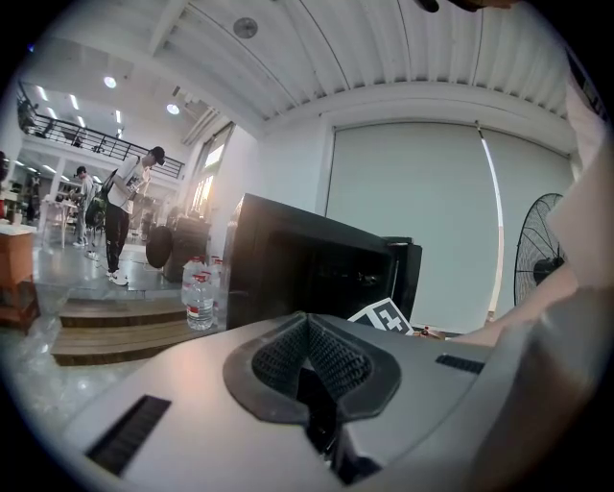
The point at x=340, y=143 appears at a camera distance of 1647 millimeters.
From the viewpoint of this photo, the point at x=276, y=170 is 1791 millimeters away.
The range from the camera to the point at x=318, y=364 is 87 millimeters.
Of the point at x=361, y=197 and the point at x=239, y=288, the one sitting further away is the point at x=361, y=197.
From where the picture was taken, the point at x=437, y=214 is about 1094 millimeters away.
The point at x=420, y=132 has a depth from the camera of 1174 millimeters.
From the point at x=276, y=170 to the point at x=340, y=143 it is 904 millimeters.
